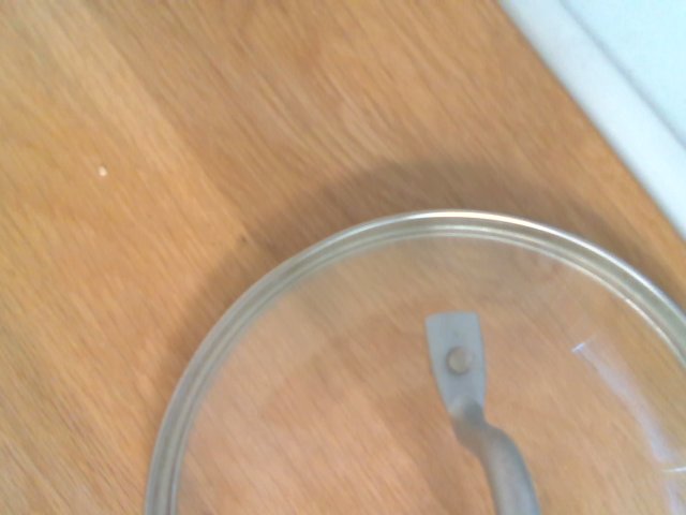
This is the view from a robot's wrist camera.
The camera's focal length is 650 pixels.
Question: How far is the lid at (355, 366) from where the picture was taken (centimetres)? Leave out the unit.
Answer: 18.5

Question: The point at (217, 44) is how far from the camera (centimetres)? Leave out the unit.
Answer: 19.2

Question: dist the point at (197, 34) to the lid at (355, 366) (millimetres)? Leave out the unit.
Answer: 107

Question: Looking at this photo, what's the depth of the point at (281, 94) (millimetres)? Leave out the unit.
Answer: 191

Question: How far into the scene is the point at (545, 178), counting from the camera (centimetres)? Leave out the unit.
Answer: 19.3

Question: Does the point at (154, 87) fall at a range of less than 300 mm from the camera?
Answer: Yes

